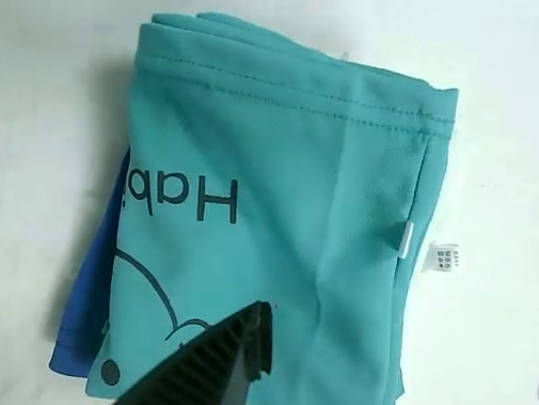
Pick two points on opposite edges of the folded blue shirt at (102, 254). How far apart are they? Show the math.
True span: about 10.3 cm
Endpoints: (69, 375), (129, 160)
Apparent span = sqrt((129 - 69)^2 + (375 - 160)^2) = 223 px
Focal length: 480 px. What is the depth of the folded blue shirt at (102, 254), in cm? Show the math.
Distance = focal length * true span / apparent span = 480 * 10.3 / 223 = 22.2 cm
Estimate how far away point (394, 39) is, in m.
0.251
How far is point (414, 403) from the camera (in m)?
0.297
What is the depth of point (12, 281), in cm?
23.1
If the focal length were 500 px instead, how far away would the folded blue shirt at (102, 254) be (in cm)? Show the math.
Distance = focal length * true span / apparent span = 500 * 10.3 / 223 = 23.1 cm
